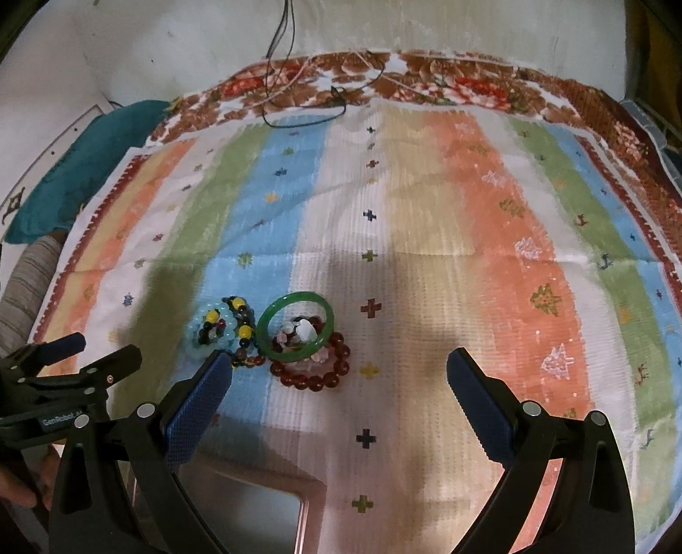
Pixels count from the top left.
Depth of point x=390, y=176 from the viewer?
a. 0.35 m
b. 0.21 m
Answer: a. 0.35 m
Checking: how far is point x=463, y=99 from my camera right now?
a. 0.49 m
b. 0.30 m
Answer: a. 0.49 m
Point x=195, y=310 vs point x=419, y=133: is the first one nearer the camera?
a. No
b. Yes
Answer: b. Yes
Less than 0.098 m between the lens and point x=378, y=330?
a. Yes
b. No
Answer: b. No
Please tell me the depth of point x=163, y=312 as seen from the camera.
a. 0.13 m
b. 0.27 m
c. 0.60 m
Answer: b. 0.27 m
I need to know if point x=203, y=95 is closer than 2 m to the camera.
a. Yes
b. No
Answer: a. Yes
